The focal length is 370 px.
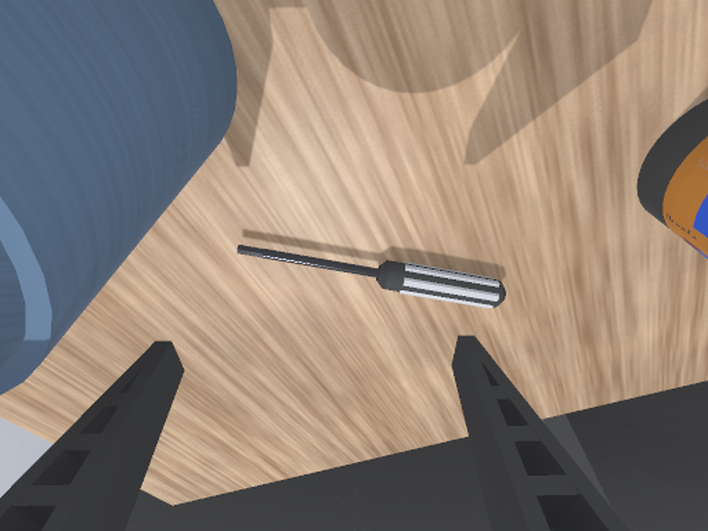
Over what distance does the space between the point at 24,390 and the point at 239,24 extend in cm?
24.1

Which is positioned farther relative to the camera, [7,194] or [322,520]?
[322,520]

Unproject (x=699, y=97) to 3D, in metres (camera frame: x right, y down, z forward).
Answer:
(0.113, -0.055, 0.122)

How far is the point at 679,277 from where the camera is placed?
16.9 centimetres

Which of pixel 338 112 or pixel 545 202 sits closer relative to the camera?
pixel 338 112

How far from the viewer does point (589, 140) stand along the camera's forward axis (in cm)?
13.1

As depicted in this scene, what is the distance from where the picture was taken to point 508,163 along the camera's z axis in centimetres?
13.6

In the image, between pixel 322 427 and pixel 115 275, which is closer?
pixel 115 275

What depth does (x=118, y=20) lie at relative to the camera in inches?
2.46

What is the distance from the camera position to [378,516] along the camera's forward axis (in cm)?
210.6

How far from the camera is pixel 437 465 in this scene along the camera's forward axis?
1735 mm

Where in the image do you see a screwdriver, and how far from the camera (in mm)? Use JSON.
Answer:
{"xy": [405, 278], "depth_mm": 153}

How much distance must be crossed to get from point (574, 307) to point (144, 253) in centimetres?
19.9

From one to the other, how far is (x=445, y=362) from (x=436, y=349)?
13 mm

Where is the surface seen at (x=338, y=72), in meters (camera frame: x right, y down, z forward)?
(-0.005, -0.061, 0.117)

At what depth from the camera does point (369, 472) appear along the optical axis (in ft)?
5.823

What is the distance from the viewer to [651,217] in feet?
0.492

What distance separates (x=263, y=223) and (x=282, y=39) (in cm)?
6.6
